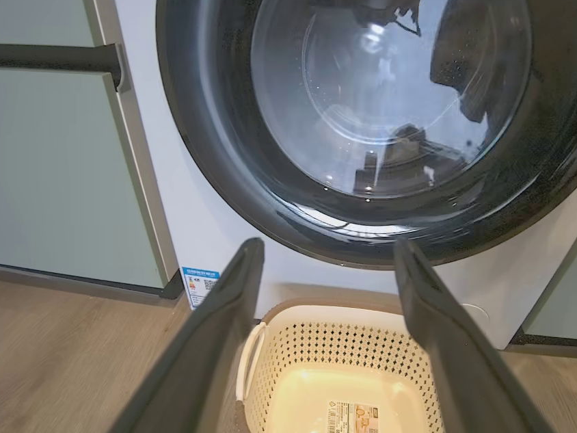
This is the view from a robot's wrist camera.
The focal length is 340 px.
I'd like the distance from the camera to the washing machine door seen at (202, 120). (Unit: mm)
roughly 403 millimeters
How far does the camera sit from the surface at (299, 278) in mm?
roughly 566 millimeters
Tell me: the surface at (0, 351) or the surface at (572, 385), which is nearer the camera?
the surface at (572, 385)
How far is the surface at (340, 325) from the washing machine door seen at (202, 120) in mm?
roughly 379 millimeters
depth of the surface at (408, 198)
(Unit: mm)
roughly 425 millimeters
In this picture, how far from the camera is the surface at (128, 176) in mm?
roughly 514 millimeters
